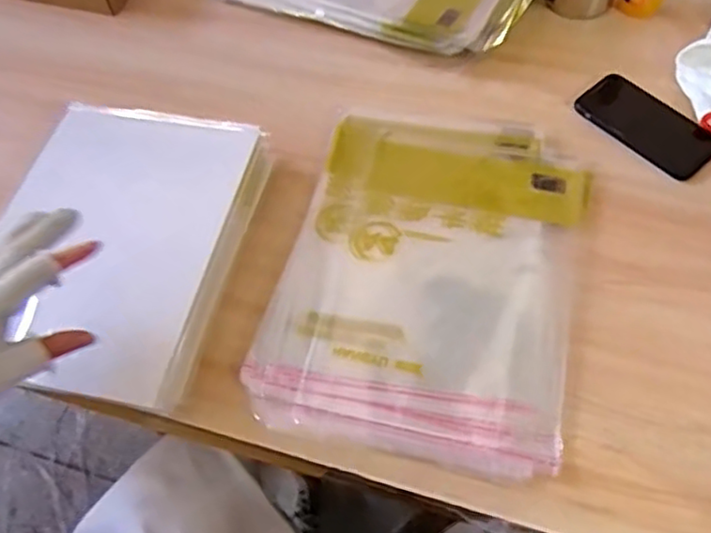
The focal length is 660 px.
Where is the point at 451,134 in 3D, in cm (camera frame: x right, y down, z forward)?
(10.3, -14.1, 70.8)

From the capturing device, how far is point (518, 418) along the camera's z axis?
55.4cm

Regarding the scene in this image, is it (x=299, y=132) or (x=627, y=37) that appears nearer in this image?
(x=299, y=132)

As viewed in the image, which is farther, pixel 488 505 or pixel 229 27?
pixel 229 27

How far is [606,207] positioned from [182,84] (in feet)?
1.596

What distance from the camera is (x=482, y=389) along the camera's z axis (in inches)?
22.34

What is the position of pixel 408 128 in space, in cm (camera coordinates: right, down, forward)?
(5.7, -15.0, 71.7)

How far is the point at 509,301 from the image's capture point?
60.4 centimetres

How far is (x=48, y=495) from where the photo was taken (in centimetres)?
127.1

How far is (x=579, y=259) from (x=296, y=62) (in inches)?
15.39

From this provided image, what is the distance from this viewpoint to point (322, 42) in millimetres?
780

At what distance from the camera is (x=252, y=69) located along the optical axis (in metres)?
0.773

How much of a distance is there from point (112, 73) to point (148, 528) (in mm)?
507

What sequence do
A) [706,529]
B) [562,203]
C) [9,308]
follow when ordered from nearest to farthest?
[9,308] → [706,529] → [562,203]

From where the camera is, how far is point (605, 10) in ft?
2.664

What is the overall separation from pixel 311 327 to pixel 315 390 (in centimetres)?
5.9

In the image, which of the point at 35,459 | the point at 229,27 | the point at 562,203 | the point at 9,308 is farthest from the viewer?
the point at 35,459

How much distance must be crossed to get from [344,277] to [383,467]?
178mm

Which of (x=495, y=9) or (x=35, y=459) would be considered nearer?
(x=495, y=9)

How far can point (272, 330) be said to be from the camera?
1.945 ft

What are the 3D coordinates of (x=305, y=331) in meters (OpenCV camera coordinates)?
(-0.044, 0.058, 0.594)

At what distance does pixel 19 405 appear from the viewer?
4.356ft

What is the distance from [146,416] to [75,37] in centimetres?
50.3
